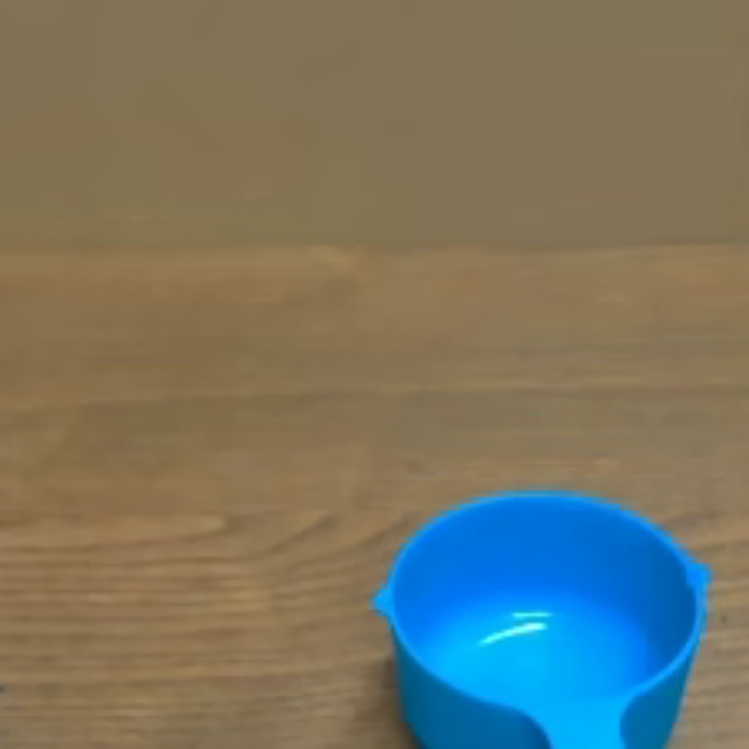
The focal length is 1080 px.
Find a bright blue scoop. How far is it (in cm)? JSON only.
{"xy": [538, 601], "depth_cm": 34.0}
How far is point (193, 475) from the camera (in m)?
0.417
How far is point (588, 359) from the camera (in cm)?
50.4
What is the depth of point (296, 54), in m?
0.556
